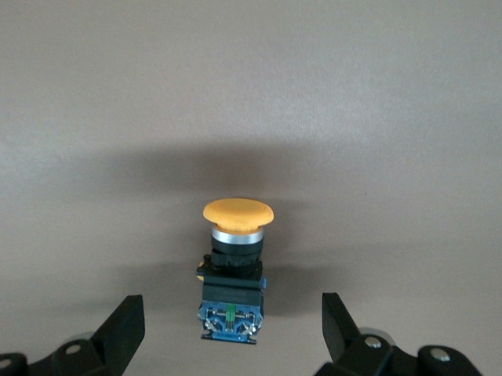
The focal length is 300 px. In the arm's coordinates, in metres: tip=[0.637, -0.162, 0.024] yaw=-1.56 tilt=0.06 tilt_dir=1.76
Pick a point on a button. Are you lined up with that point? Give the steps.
Button: pixel (235, 258)
Spot straight below the gripper: (233, 294)
Error right in the image ≈ 0.001 m
Error up in the image ≈ 0.020 m
Image right, in the arm's axes = (cos(yaw), sin(yaw)) = (cos(-1.56), sin(-1.56)) = (0.011, -1.000)
Image up, in the arm's axes = (-sin(yaw), cos(yaw)) = (1.000, 0.011)
Move = error right × image right + error up × image up = 0.001 × (0.011, -1.000) + 0.020 × (1.000, 0.011) = (0.020, -0.001) m
Goal = tip + move = (0.637, -0.162) + (0.020, -0.001) = (0.657, -0.163) m
Distance to move = √(0.020² + (-0.001)²) = 0.02002 m
Lined up (within 0.02 m)? 0.02002 ≥ 0.02, so no
